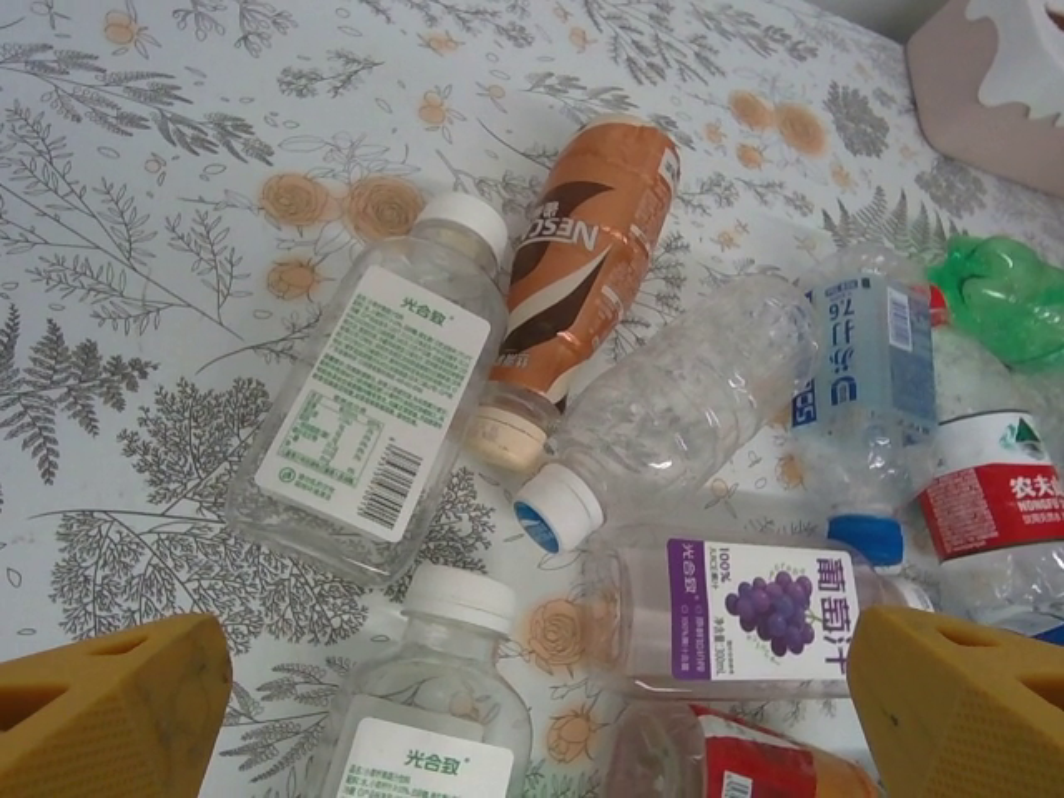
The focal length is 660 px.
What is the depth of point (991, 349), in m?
0.410
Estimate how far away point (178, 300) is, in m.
0.261
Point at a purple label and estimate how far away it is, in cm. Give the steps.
Pixel: (689, 591)
Edge pixels: (686, 540), (692, 678)
Size in the image = √((692 − 686)² + (678 − 540)²) = 138 px
True size ≈ 5.1 cm
Distance from the camera = focal length × true size ÷ size in the image = 660 × 5.1 ÷ 138 = 24.4 cm
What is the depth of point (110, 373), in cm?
24.4
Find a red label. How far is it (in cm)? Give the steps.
Pixel: (999, 506)
Edge pixels: (986, 464), (1000, 547)
Size in the image = √((1000 − 986)² + (547 − 464)²) = 84 px
True size ≈ 3.9 cm
Distance from the camera = focal length × true size ÷ size in the image = 660 × 3.9 ÷ 84 = 30.6 cm
